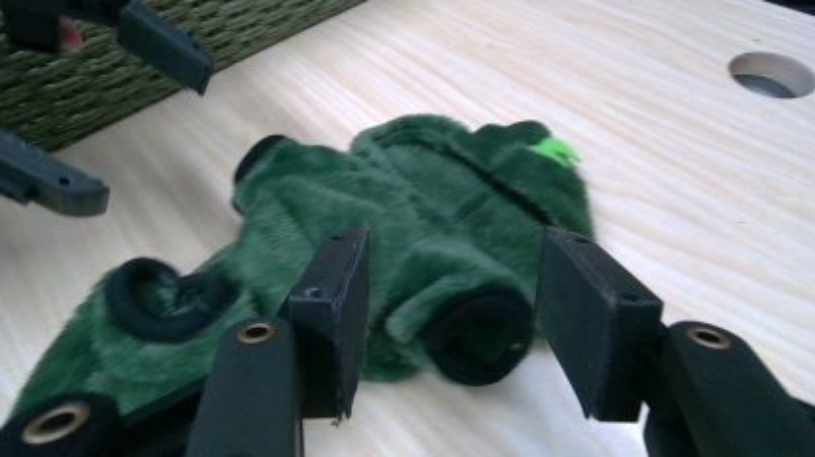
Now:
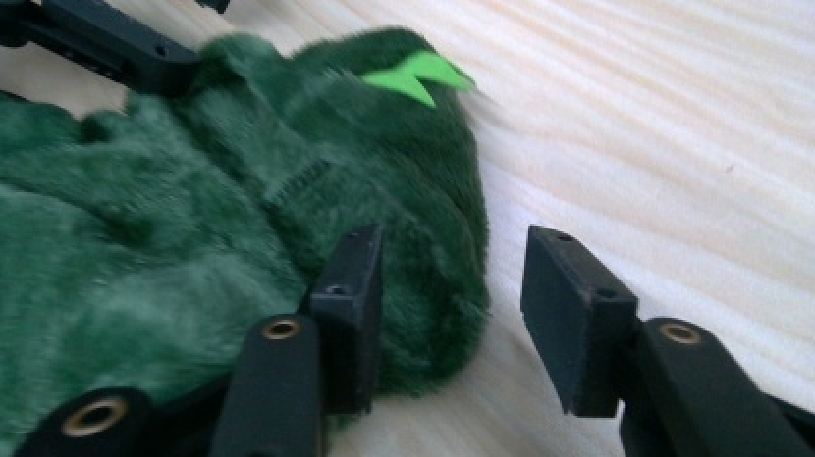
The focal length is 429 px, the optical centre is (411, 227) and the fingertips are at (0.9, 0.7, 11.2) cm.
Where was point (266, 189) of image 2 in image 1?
[441, 212]
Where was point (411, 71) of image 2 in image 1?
[550, 147]
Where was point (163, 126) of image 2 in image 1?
[389, 166]
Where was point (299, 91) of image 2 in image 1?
[500, 151]
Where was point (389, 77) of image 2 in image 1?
[539, 150]
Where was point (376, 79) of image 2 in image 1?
[536, 149]
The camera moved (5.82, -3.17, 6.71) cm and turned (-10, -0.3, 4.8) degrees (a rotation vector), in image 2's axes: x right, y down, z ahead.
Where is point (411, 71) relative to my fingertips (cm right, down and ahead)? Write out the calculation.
Match in image 1: (550, 147)
Lens distortion: small
Without the rotation = (550, 147) rotated by (10, 0.3, -4.8) degrees = (549, 54)
Shift in x = 549 - 411 = 138 px
Pixels from centre = 549 - 411 = 138 px
Depth = (focal length × move right - pixels from centre × move ahead) / shift = (429 × 5.82 - 138 × 6.71) / 138 = (2496.78 - 925.98) / 138 = 1570.8 / 138 = 11.4 cm
Right of the camera = (x - centre x) × depth / focal length = (411 - 411) × 11.4 / 429 = 0.0 cm
Down from the camera = (y - centre y) × depth / focal length = (71 - 227) × 11.4 / 429 = -4.1 cm
From the fingertips = (right, down, depth) - fingertips = (0.0, -4.1, 11.4) - (0.9, 0.7, 11.2) = (-0.9, -4.8, 0.2) cm
Between the fingers? no
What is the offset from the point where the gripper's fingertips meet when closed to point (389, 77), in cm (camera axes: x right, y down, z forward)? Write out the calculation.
Match in image 1: (539, 150)
Lens distortion: small
Without the rotation = (539, 150) rotated by (10, 0.3, -4.8) degrees = (538, 58)
Shift in x = 538 - 389 = 149 px
Pixels from centre = 538 - 411 = 127 px
Depth = (focal length × move right - pixels from centre × move ahead) / shift = (429 × 5.82 - 127 × 6.71) / 149 = (2496.78 - 852.17) / 149 = 1644.61 / 149 = 11.0 cm
Right of the camera = (x - centre x) × depth / focal length = (389 - 411) × 11.0 / 429 = -0.6 cm
Down from the camera = (y - centre y) × depth / focal length = (77 - 227) × 11.0 / 429 = -3.8 cm
From the fingertips = (right, down, depth) - fingertips = (-0.6, -3.8, 11.0) - (0.9, 0.7, 11.2) = (-1.5, -4.5, -0.2) cm
Between the fingers? no
